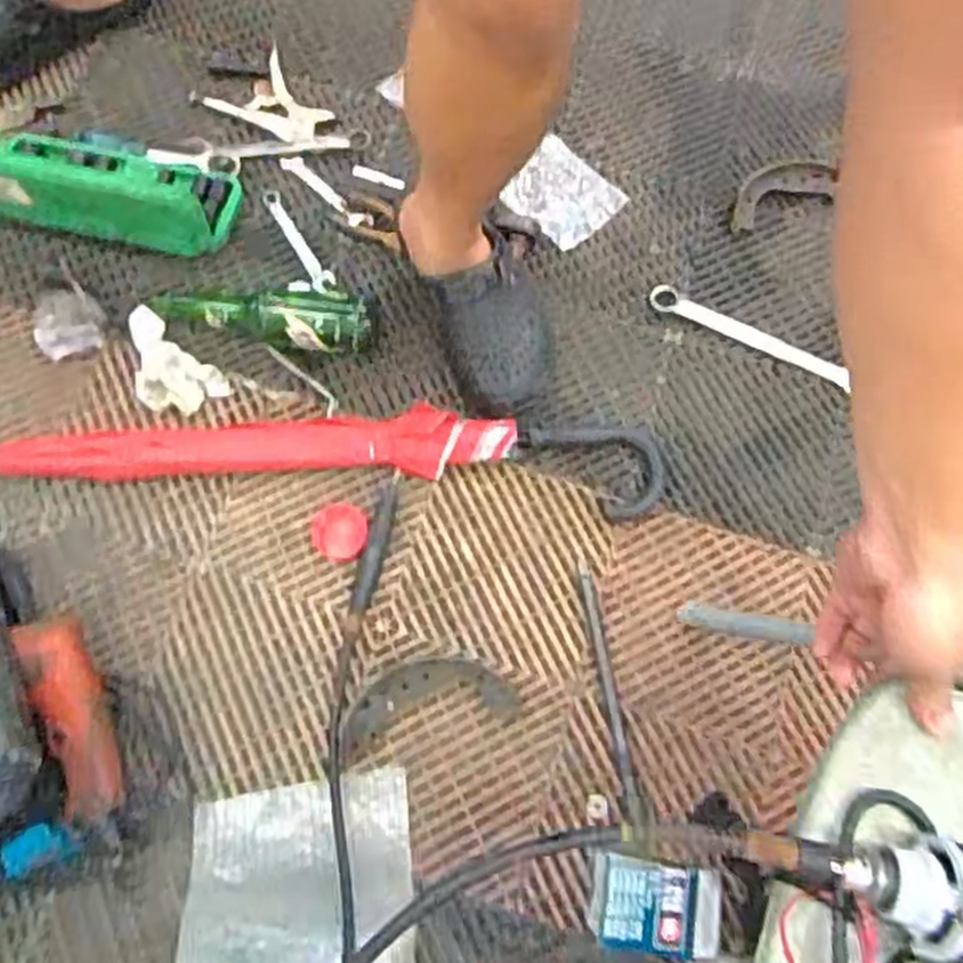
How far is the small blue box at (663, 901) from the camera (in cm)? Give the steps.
Edge pixels: (588, 908), (722, 907)
True size parallel to the image plane ≈ 11.7 cm
Size in the image = sqrt((722 - 588)^2 + (908 - 907)^2) = 134 px
Focal length ≈ 900 px
Depth = focal length * true size / size in the image = 900 * 11.7 / 134 = 78.6 cm
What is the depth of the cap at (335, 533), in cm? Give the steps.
Edge pixels: (339, 501), (339, 565)
True size parallel to the image plane ≈ 6.6 cm
Size in the image = 565 - 501 = 64 px
Depth = focal length * true size / size in the image = 900 * 6.6 / 64 = 92.8 cm
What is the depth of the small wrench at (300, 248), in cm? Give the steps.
Edge pixels: (264, 194), (327, 290)
True size parallel to the image plane ≈ 13.6 cm
Size in the image = sqrt((327 - 264)^2 + (290 - 194)^2) = 115 px
Depth = focal length * true size / size in the image = 900 * 13.6 / 115 = 106.4 cm
